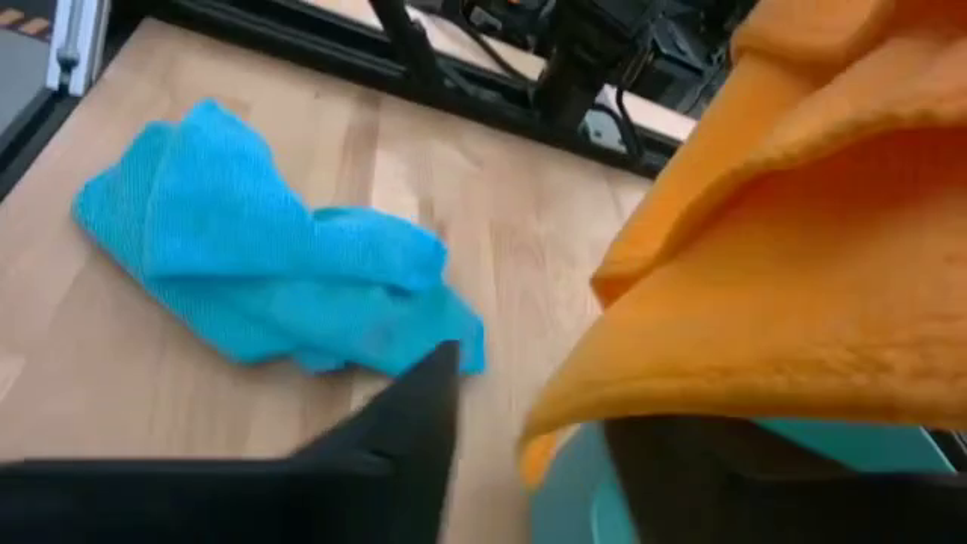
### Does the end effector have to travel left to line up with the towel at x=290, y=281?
yes

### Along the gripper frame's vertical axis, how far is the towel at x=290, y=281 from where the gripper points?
1.1 inches down

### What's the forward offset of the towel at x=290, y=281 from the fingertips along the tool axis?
approximately 4.7 inches

